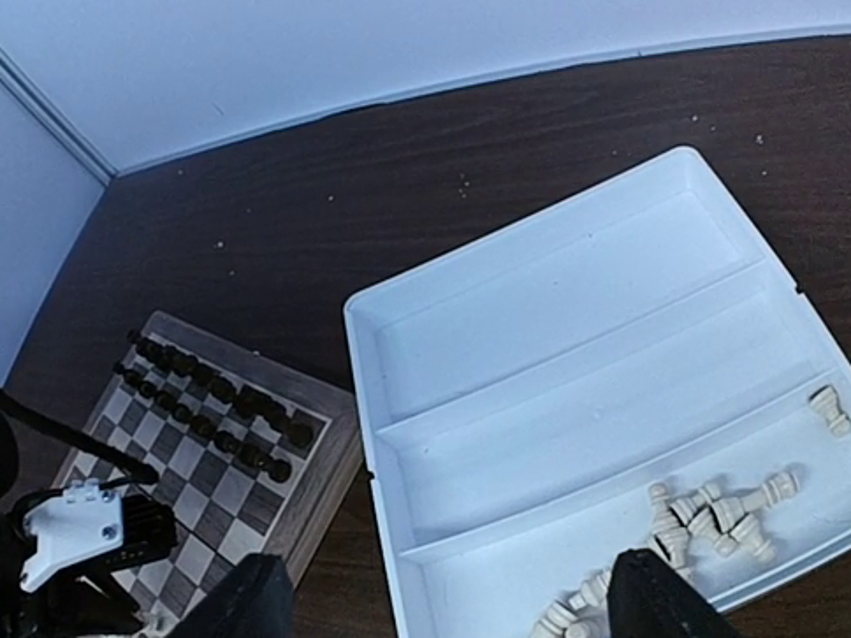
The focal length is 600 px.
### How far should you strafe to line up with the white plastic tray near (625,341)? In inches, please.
4.3 to the right

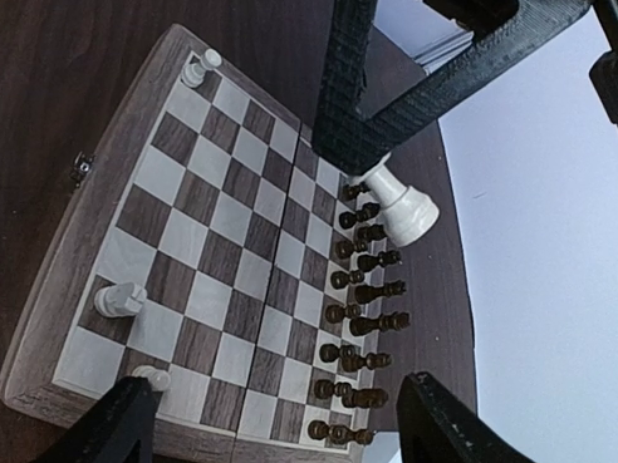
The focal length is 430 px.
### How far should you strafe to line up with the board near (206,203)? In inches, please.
1.8 to the left

